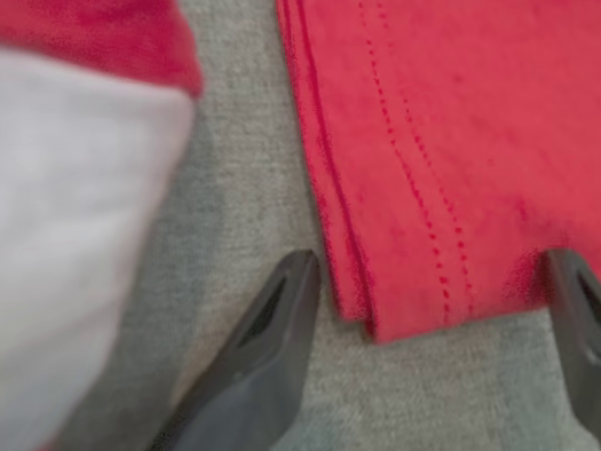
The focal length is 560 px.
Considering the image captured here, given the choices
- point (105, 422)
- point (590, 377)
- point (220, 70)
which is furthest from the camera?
point (220, 70)

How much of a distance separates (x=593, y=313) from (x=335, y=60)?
6.7 cm

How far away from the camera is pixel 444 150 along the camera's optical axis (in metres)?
0.105

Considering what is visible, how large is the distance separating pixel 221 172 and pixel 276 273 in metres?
0.022

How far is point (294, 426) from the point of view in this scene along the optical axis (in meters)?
0.096

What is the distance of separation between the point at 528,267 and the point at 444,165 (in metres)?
0.025

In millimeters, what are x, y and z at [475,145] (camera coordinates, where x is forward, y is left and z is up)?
(107, -34, 15)

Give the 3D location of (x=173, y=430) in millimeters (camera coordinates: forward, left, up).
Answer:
(74, 14, -24)

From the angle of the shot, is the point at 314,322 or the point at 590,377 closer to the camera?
the point at 590,377

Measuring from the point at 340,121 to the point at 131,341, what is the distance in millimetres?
50

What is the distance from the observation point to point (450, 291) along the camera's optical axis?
0.314 feet

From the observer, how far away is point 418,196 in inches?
3.94

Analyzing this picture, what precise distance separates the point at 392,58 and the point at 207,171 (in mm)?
42

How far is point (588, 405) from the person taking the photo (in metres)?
0.074

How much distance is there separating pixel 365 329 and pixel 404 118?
4.0 centimetres

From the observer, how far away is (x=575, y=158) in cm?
10.8

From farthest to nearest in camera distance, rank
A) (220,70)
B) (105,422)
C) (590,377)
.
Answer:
(220,70)
(105,422)
(590,377)

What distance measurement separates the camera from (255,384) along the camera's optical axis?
78mm

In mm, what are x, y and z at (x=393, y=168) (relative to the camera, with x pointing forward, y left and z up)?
(103, -17, 10)

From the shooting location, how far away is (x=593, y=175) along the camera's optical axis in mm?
106

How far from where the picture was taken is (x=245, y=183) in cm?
10.7
